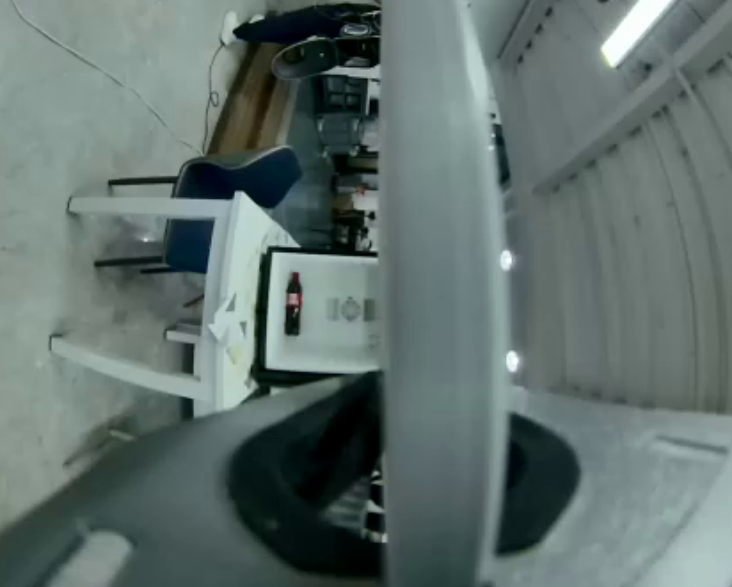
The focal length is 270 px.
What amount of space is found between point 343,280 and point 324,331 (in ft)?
0.772

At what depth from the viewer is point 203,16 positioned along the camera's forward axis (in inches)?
44.45

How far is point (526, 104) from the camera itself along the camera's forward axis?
238.8cm

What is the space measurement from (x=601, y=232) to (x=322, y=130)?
4115mm

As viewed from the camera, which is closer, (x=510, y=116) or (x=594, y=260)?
(x=594, y=260)

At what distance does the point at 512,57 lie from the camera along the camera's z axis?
7.729ft

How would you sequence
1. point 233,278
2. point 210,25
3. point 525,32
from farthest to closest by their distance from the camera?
point 525,32, point 210,25, point 233,278

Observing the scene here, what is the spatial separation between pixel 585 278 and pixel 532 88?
232.4 centimetres

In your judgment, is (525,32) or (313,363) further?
(525,32)

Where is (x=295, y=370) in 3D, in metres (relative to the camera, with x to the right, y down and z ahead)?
(-0.240, 0.269, 0.920)

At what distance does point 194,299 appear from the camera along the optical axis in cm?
177.4

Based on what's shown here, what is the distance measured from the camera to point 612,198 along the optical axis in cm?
153.5

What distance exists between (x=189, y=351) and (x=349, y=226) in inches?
161.88

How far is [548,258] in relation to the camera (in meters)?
2.303

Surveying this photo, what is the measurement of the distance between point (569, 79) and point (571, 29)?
56.2cm

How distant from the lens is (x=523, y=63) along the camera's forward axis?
2.261m

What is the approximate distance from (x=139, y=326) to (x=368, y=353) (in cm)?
129.3

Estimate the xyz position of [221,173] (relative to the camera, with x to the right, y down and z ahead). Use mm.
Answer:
(-576, -447, 911)

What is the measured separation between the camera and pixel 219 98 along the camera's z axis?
162.8 centimetres

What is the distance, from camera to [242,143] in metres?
1.904

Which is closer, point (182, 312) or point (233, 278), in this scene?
point (233, 278)

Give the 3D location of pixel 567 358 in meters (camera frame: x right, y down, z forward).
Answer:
(1.865, 0.684, 2.170)

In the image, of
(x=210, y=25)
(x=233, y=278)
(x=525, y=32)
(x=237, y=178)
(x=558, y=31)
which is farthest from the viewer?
(x=525, y=32)
